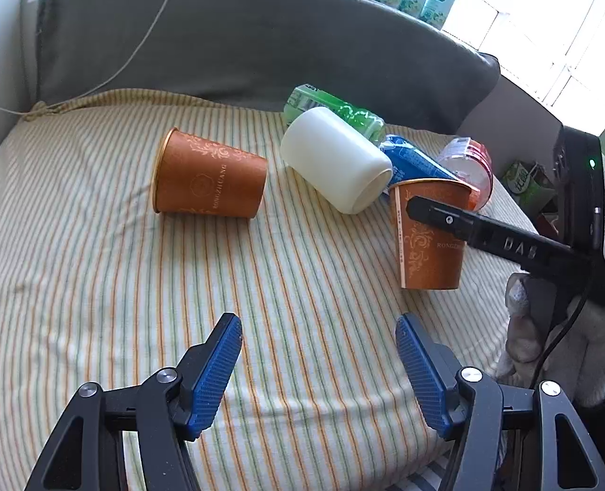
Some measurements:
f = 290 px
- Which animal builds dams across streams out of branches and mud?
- The beaver
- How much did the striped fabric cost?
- I can't tell what the fabric cost, because the photo doesn't show its price.
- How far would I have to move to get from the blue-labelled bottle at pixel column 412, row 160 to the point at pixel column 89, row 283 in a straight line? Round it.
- 12 inches
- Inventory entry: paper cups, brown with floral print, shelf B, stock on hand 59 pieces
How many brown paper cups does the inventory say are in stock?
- The inventory lists 59 pieces in stock.
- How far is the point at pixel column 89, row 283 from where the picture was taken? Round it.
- 7 inches
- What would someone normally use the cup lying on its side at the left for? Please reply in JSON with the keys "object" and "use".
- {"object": "cup", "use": "holding drinks"}
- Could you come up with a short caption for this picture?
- A gripper takes hold of a brown cup beside a jumble of containers on striped fabric.
